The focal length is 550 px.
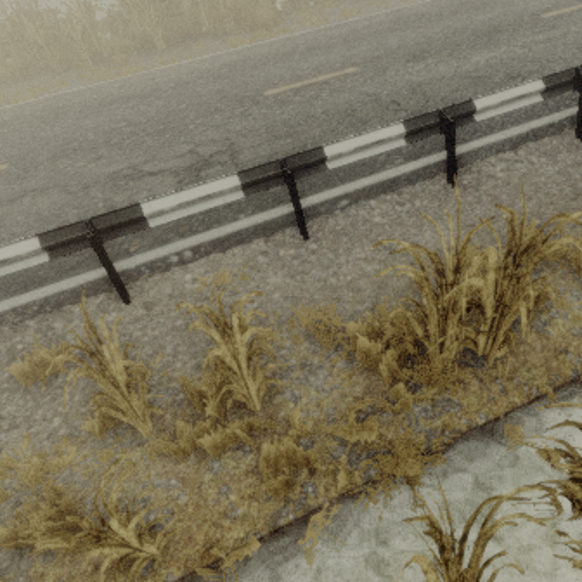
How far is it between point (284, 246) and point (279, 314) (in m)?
1.14

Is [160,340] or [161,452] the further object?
[160,340]

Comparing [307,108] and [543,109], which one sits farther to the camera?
[307,108]

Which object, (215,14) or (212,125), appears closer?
(212,125)

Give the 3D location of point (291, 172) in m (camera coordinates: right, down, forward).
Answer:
(0.04, -1.27, 5.94)

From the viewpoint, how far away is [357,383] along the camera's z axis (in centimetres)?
472

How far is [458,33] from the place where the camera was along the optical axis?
34.0 feet

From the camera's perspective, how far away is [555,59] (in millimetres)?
8602

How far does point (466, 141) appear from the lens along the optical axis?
23.7 ft

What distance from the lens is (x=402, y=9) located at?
41.9 ft

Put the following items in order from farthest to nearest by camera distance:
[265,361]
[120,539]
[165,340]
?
[165,340]
[265,361]
[120,539]

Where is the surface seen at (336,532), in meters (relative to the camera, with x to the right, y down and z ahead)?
(0.36, 1.78, 4.13)

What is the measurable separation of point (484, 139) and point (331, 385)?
14.4 feet

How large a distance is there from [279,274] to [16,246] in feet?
8.32

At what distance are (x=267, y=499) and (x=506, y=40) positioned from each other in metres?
9.17

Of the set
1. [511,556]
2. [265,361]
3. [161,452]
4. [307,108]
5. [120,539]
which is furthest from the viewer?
[307,108]

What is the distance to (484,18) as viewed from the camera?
10.9 metres

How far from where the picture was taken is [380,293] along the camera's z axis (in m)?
5.52

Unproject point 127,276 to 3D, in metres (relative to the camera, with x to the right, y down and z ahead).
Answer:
(-1.75, -0.17, 6.55)

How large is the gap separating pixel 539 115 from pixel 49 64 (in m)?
11.6

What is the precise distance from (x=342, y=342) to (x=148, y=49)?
1211 centimetres

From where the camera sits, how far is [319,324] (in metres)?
4.86

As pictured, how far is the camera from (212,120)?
919 centimetres
